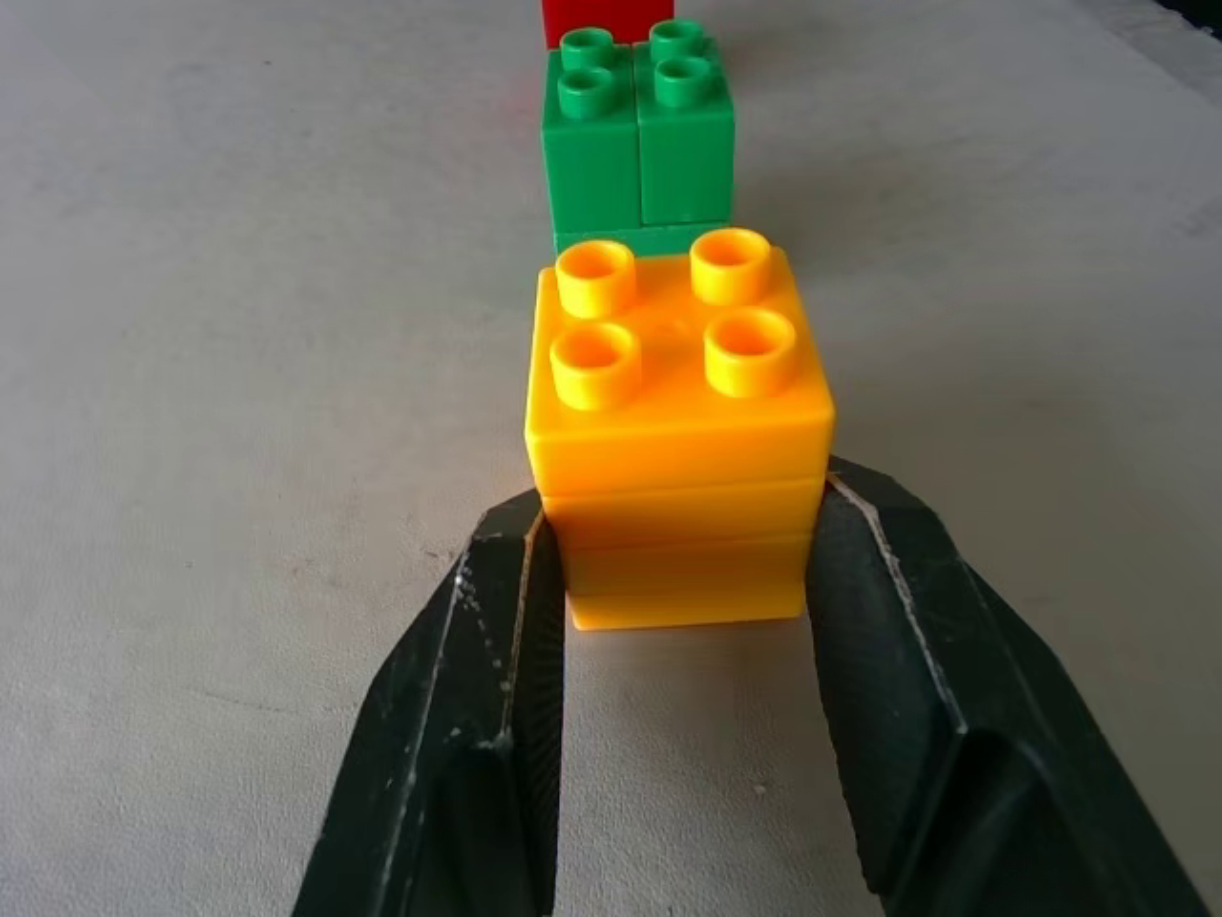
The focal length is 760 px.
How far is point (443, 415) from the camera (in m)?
0.129
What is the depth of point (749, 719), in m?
0.090
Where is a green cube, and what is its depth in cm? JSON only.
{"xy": [592, 142], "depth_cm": 11.7}
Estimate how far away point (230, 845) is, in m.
0.090
